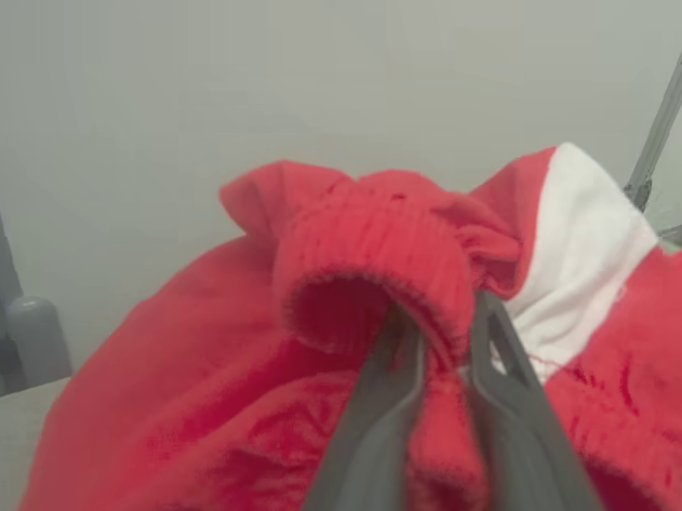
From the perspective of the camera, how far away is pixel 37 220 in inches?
21.36

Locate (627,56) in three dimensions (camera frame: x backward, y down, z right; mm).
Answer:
(-776, -320, 450)

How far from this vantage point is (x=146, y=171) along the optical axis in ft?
1.838

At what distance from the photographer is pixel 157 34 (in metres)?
0.500

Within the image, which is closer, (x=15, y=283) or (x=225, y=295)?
(x=225, y=295)

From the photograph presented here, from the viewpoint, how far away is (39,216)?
21.31 inches

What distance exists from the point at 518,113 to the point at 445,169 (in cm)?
13.7

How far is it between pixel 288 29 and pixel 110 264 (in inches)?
11.63

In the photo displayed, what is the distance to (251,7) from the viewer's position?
1.704 feet

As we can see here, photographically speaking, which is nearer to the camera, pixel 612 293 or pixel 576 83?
pixel 612 293

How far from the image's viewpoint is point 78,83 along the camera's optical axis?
0.496 m

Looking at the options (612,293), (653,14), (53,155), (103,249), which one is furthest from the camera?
(653,14)

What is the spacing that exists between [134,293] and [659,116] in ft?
2.950

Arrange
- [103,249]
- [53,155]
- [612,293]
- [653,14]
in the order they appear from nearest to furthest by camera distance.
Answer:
[612,293] < [53,155] < [103,249] < [653,14]

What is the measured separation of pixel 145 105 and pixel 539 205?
1.586ft

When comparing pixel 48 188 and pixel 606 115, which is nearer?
pixel 48 188

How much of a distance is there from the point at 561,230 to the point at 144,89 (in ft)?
1.593

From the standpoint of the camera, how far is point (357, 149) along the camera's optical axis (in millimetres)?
651

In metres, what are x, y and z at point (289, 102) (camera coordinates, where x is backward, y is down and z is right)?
(-0.584, -0.161, -0.051)

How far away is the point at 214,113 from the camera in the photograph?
55.7 centimetres

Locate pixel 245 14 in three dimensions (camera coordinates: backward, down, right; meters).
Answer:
(-0.521, -0.222, -0.084)

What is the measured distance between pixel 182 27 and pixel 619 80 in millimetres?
658

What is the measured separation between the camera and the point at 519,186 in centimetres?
11.7
